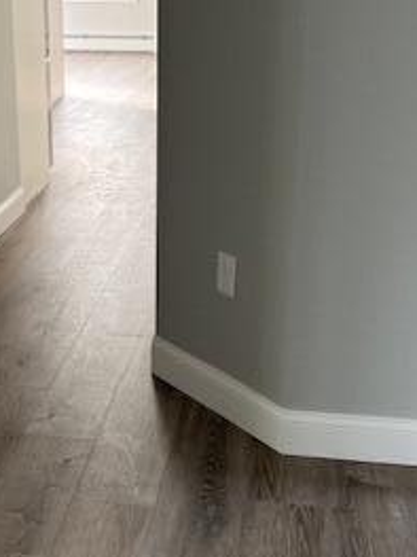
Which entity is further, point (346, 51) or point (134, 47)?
point (134, 47)

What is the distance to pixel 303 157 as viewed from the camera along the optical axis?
8.68ft

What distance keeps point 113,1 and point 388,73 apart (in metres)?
8.08

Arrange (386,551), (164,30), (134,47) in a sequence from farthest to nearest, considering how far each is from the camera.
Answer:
(134,47), (164,30), (386,551)

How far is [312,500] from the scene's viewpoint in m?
2.66

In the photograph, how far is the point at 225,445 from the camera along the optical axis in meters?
2.92

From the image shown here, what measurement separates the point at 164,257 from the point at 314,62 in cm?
85

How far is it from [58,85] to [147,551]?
5569 millimetres

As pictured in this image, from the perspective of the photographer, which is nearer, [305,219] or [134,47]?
[305,219]

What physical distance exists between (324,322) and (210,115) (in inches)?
25.2

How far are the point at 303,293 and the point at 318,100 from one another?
1.65 ft

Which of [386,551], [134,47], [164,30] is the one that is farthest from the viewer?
[134,47]

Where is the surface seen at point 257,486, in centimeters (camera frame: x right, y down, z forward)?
(12, 53, 272)

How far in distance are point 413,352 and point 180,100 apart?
3.06 ft

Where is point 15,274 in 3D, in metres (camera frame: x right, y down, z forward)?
(-0.78, -0.02, 4.20)

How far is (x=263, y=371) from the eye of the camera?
114 inches

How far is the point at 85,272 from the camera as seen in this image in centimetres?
424

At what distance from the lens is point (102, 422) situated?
3019 millimetres

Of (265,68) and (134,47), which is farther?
(134,47)

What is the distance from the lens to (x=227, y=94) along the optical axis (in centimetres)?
278

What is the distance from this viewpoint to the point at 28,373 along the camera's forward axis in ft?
10.9

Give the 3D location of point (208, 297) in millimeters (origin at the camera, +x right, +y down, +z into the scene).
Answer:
(-1, 55, 3046)

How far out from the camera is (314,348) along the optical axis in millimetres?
2788
